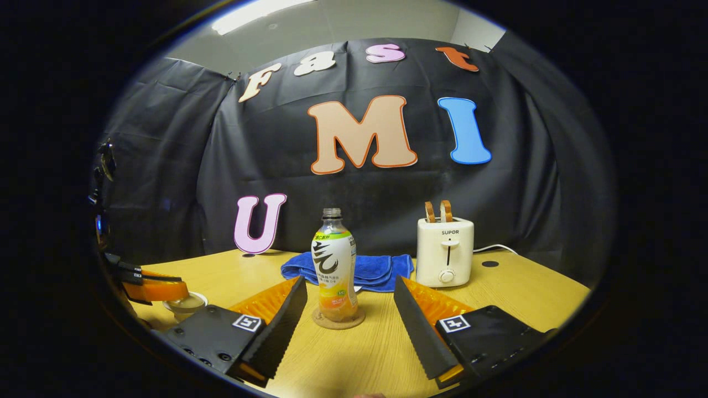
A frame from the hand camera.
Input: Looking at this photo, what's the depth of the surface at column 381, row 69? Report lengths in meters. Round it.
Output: approximately 0.56 meters
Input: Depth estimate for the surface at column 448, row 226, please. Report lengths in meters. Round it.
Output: approximately 0.31 meters
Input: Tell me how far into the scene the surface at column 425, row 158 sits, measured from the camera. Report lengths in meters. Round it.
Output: approximately 0.56 meters
